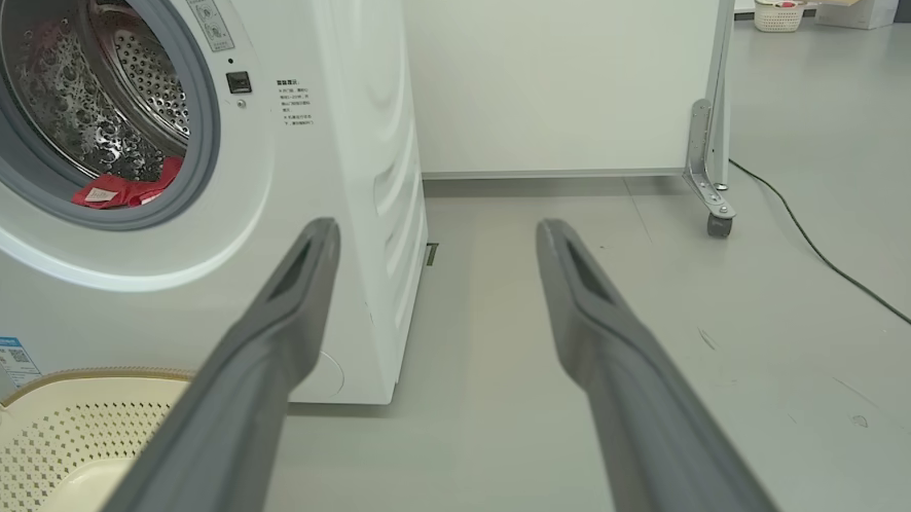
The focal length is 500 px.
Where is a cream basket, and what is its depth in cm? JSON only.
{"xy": [13, 505], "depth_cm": 54.3}
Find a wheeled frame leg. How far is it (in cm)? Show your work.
Location: (699, 130)
Edge pixels: (692, 113), (719, 236)
Size in the image = sqrt((719 - 692)^2 + (236 - 113)^2) = 126 px
Actual size: about 23.7 cm
Depth = focal length * actual size / size in the image = 500 * 23.7 / 126 = 94.0 cm
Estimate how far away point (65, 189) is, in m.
0.59
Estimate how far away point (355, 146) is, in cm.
51.1
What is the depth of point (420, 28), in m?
0.95
